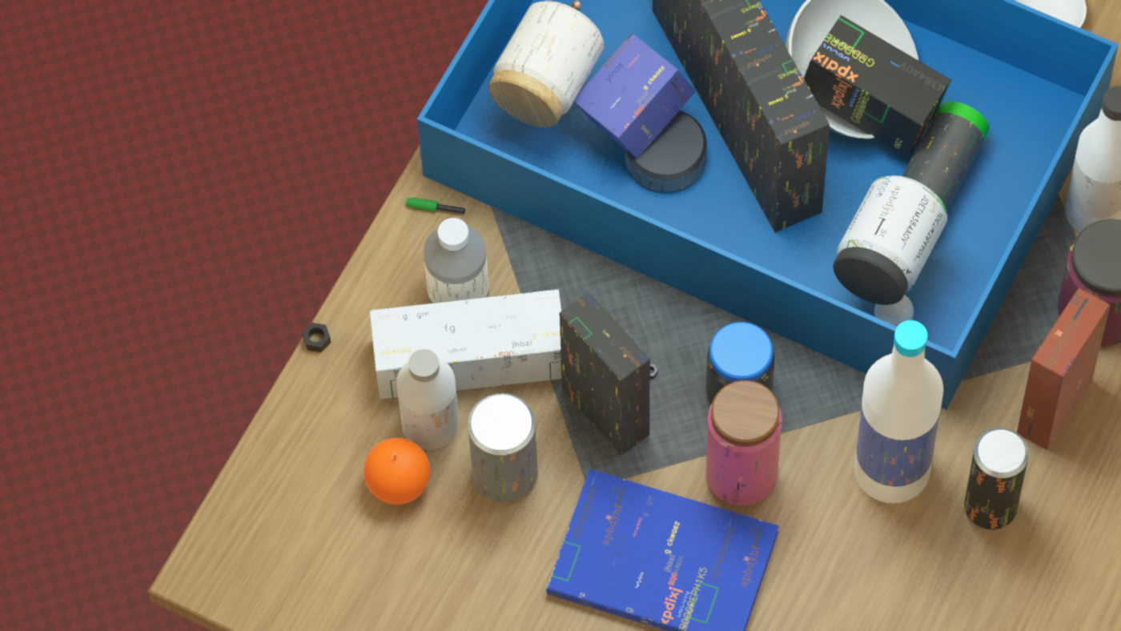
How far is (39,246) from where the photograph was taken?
483.7 cm

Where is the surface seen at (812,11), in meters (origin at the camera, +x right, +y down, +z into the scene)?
(0.262, -0.317, 4.054)

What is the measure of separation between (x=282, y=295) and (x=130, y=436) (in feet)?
0.853

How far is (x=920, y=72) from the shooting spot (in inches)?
156.78

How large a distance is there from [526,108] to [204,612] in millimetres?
611

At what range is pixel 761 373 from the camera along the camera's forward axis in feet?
12.633

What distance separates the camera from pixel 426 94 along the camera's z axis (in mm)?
4925

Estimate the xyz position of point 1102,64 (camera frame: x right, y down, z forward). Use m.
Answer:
(0.553, -0.256, 3.969)

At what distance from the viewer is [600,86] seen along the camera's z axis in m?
3.992

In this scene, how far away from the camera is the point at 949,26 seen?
410.0 centimetres

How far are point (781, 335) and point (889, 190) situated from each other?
7.55 inches

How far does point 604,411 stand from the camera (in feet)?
12.691

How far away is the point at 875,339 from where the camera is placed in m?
3.874

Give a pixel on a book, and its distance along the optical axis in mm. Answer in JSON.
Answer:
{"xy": [660, 557], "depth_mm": 3845}

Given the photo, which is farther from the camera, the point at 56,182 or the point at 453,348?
the point at 56,182

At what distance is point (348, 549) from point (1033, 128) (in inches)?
33.42

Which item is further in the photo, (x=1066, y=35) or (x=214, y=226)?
(x=214, y=226)
